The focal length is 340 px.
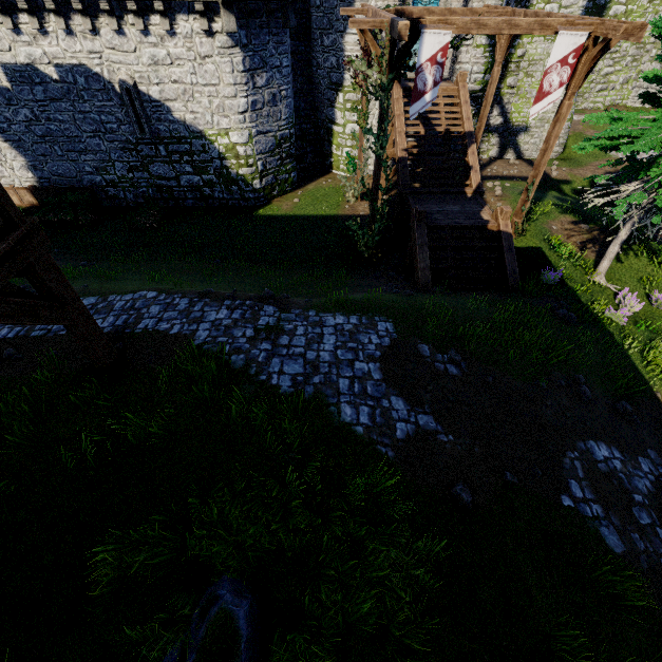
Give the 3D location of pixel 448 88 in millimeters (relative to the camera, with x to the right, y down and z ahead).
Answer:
(5385, -11166, 15622)

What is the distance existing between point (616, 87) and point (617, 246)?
26414 mm

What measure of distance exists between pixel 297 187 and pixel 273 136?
345 centimetres

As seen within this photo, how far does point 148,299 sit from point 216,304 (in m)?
1.88

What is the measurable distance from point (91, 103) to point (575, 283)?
70.5 feet

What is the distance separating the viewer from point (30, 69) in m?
14.3

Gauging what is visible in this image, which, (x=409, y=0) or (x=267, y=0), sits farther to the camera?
(x=409, y=0)

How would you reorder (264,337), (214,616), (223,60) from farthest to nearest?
(223,60) > (264,337) > (214,616)

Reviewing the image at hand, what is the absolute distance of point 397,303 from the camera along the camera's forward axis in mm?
9059

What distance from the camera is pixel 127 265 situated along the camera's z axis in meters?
14.0

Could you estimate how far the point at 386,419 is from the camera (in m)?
6.12

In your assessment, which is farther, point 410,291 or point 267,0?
point 267,0

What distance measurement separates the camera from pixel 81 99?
1504cm

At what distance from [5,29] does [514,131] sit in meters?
26.1

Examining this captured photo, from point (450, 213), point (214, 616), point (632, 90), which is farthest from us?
point (632, 90)

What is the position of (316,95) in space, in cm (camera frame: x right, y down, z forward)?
(-87, -1381, 1994)

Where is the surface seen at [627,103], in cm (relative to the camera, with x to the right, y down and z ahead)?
(2463, -1885, 2818)

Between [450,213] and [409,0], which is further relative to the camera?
[409,0]

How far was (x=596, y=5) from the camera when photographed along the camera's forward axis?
2468 centimetres

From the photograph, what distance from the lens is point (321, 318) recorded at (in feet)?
26.9

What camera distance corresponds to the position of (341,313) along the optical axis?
334 inches

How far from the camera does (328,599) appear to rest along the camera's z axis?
4.19 meters

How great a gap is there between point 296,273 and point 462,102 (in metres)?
10.9
